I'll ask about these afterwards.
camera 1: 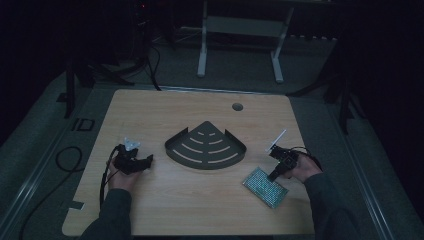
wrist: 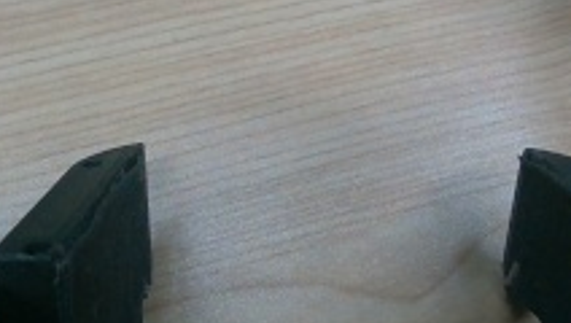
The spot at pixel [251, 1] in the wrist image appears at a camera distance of 17.7 cm.
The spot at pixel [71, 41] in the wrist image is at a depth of 16.8 cm.
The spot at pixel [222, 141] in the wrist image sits 15.5 cm from the camera.
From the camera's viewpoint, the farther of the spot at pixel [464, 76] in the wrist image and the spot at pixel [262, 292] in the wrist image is the spot at pixel [464, 76] in the wrist image.
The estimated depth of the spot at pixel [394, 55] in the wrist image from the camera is 17.0 cm.
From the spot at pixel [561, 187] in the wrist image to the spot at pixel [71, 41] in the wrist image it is 13.5 cm.
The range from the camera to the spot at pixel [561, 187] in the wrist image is 9.1 cm.
